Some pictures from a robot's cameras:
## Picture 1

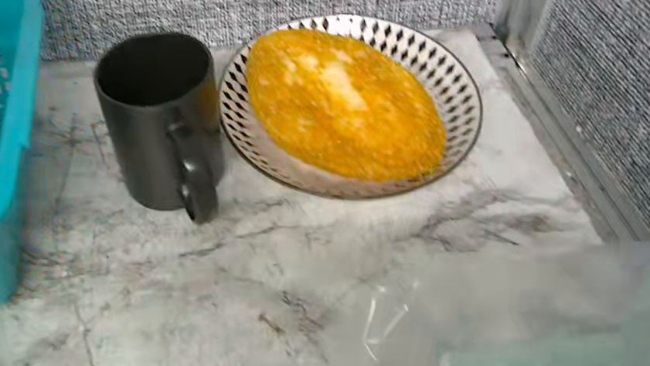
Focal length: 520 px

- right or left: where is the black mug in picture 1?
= left
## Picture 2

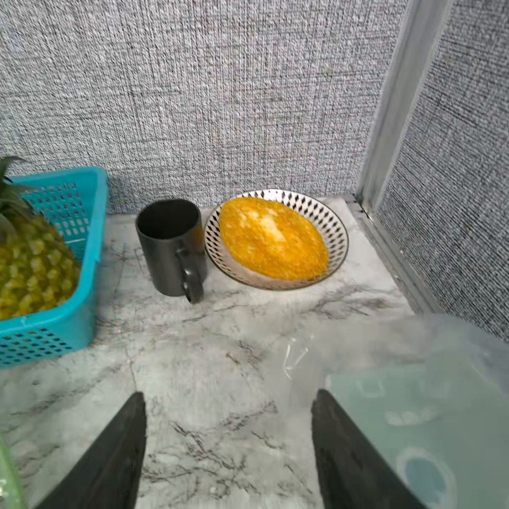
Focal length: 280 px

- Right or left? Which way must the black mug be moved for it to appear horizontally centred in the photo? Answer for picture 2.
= right
